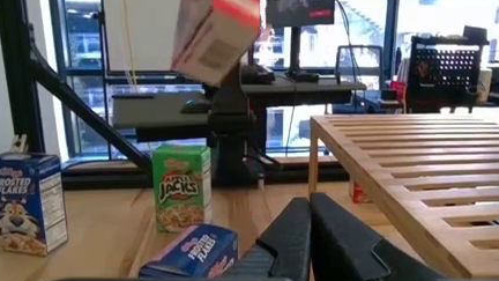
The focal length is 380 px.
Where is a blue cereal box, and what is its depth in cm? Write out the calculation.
Position in the image: (23, 175)
Edge pixels: (22, 153), (32, 253)
Size in the image = sqrt((32 - 22)^2 + (253 - 153)^2) = 100 px
True size ≈ 13.0 cm
Depth = focal length * true size / size in the image = 380 * 13.0 / 100 = 49.4 cm
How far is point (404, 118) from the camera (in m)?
0.527
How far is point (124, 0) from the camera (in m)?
3.030
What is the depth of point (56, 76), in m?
0.670
